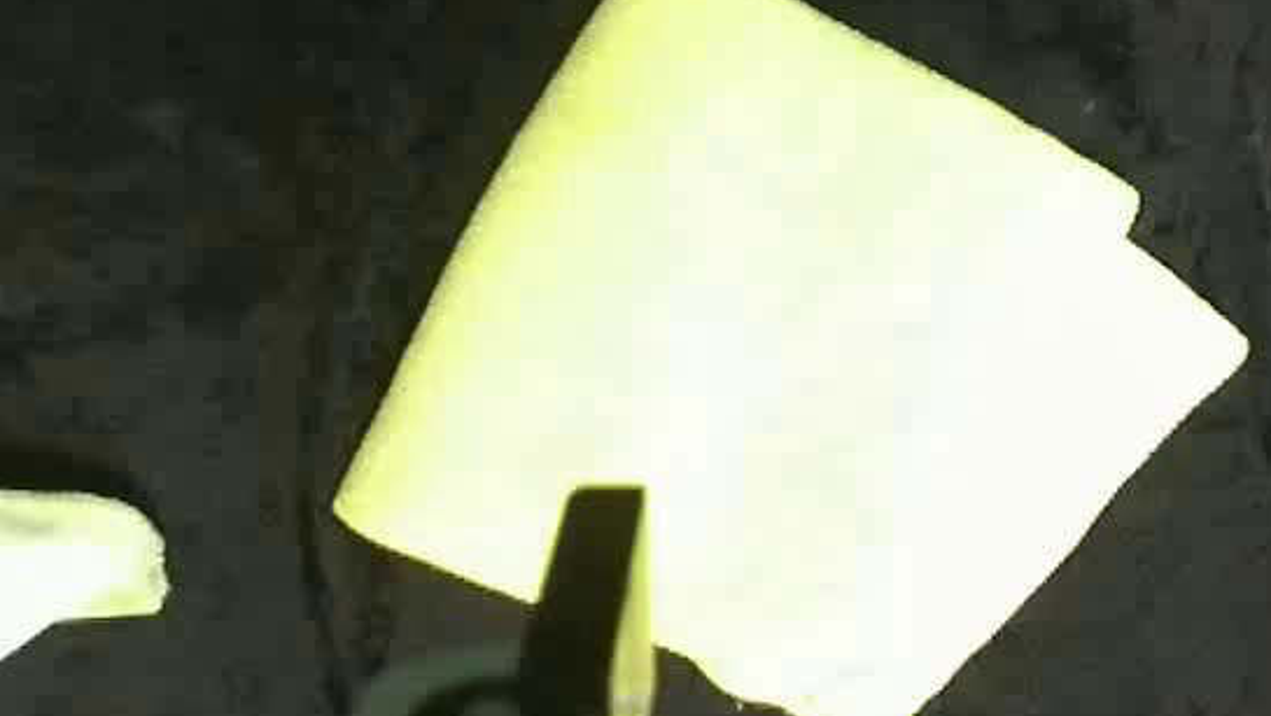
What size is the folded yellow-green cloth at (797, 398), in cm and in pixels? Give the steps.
Physical size ~ 16.7 cm
Edges: (663, 648), (965, 90)
Size in pixels = sqrt((965 - 663)**2 + (648 - 90)**2) = 634 px
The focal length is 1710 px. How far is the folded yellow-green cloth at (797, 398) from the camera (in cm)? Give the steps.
Depth = focal length * physical size / size in pixels = 1710 * 16.7 / 634 = 45.0 cm
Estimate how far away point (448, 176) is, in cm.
40.5
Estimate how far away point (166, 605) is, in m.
0.423
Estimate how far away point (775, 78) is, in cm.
40.1
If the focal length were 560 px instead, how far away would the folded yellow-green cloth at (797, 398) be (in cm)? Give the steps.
Depth = focal length * physical size / size in pixels = 560 * 16.7 / 634 = 14.8 cm
